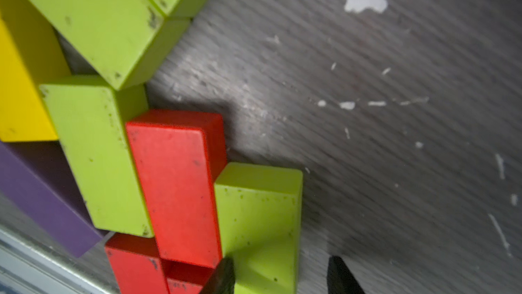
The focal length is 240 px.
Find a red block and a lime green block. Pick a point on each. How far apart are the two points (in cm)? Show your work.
Red block: pixel (176, 140), depth ≈ 7.5 cm
Lime green block: pixel (258, 193), depth ≈ 7.8 cm
Difference across the image ≈ 3.1 cm
Depth difference = 7.8 − 7.5 = 0.3 cm
Straight-line distance = √(difference across the image² + depth difference²) = √(3.1² + 0.3²) = 3.1 cm
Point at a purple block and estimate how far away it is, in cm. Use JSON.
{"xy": [28, 169], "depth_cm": 9.5}
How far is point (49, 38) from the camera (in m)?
0.083
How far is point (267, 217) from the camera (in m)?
0.082
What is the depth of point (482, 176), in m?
0.075
